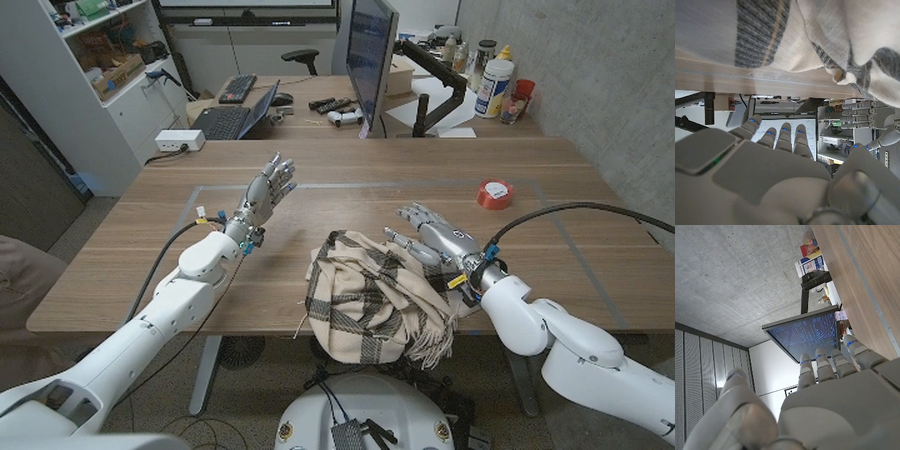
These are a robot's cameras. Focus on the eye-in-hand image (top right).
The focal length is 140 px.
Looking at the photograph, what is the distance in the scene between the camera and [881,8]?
5.6cm

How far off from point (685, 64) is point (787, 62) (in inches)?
11.17

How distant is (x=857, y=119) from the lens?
45.8 centimetres

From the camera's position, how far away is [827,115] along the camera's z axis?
2506 mm

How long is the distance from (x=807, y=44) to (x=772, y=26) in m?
0.06

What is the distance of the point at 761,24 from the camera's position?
11.1 cm

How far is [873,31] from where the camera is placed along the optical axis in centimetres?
7.0

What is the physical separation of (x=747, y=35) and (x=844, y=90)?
58.5cm

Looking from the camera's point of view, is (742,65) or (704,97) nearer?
(742,65)

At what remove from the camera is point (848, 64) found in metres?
0.12

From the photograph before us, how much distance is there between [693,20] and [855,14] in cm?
9.1

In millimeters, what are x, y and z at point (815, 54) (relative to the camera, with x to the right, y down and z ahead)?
(36, -65, 166)

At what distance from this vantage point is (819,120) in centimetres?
248.1

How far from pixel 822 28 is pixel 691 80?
0.47 m

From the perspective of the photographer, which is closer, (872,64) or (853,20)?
(853,20)

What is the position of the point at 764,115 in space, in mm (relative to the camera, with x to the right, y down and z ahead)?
(-317, 50, 2151)

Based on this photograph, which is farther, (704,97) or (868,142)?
(868,142)

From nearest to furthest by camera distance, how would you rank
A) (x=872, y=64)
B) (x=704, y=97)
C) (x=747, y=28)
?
(x=747, y=28), (x=872, y=64), (x=704, y=97)

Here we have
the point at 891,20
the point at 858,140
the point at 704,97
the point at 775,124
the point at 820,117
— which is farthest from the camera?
the point at 820,117

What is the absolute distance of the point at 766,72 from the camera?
0.39m

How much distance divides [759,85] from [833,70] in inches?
15.58

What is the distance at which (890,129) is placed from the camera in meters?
0.37

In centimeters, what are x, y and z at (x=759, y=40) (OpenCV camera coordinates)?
(-2.2, -5.6, 12.5)
